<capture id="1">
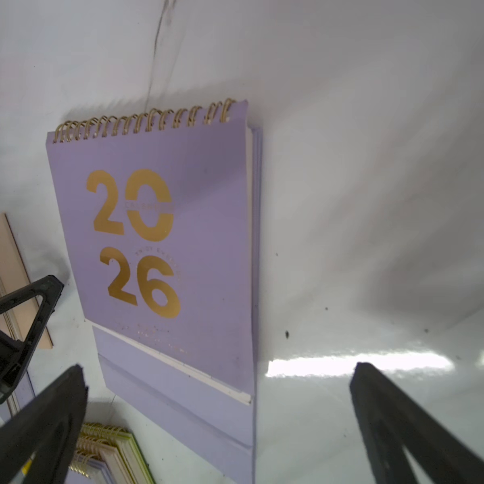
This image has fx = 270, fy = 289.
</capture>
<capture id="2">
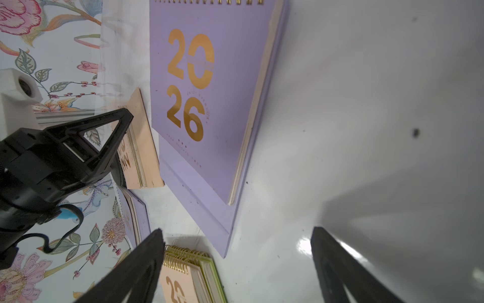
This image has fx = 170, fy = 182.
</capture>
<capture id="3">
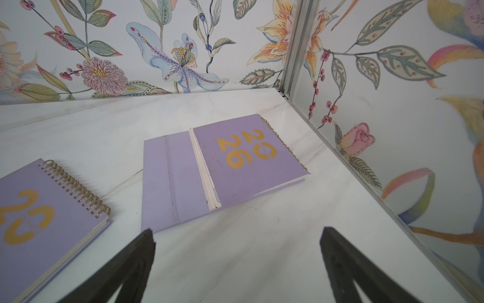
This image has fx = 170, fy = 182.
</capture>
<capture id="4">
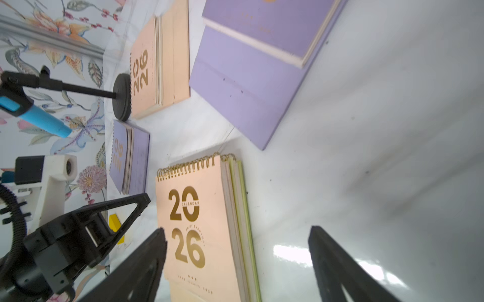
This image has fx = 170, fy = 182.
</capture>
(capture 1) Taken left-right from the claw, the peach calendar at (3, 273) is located 26.1 cm to the left.
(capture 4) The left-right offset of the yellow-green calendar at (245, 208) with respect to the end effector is 0.9 cm to the right.
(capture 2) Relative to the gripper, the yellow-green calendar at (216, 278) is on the left.
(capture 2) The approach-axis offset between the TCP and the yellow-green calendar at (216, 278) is 4.7 cm.
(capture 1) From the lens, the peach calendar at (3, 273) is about 32.7 cm away.
